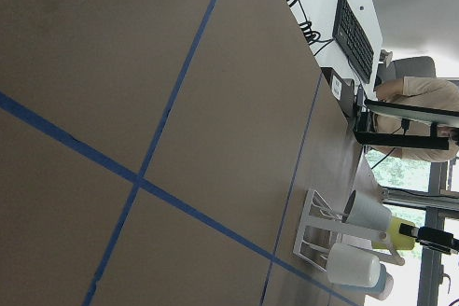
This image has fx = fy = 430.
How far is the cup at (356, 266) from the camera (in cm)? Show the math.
Physical size ≈ 9.7 cm
Edge pixels: (328, 261), (380, 271)
Apparent size = √((380 − 328)² + (271 − 261)²) = 53 px
Depth = focal length × physical size ÷ apparent size = 430 × 9.7 ÷ 53 = 78.7 cm
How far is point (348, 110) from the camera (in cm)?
128.3
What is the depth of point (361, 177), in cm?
130.4
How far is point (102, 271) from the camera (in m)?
0.419
